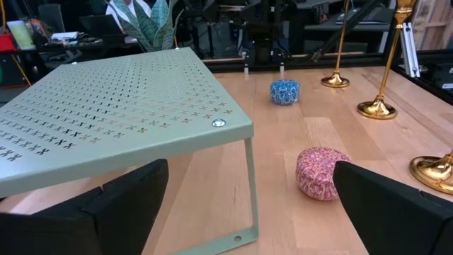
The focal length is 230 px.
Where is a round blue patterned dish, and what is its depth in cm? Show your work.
Position in the image: (284, 87)
Endpoints: (270, 92), (299, 92)
Span in pixels = 299 - 270 = 29 px
Physical span: about 6.0 cm
Depth = focal length * physical span / span in pixels = 230 * 6.0 / 29 = 47.6 cm
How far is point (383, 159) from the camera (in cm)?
32.6
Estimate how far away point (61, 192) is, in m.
0.32
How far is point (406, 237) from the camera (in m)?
0.07
